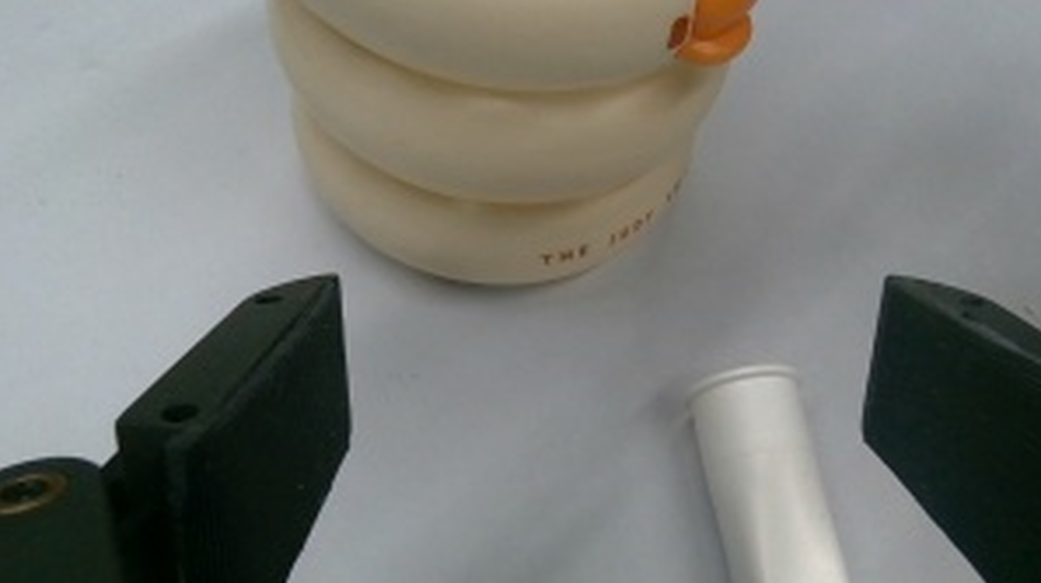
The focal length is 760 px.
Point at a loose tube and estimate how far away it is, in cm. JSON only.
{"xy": [784, 542], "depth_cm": 15.0}
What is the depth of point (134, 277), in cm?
18.3
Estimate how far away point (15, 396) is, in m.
0.166
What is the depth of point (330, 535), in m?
0.160
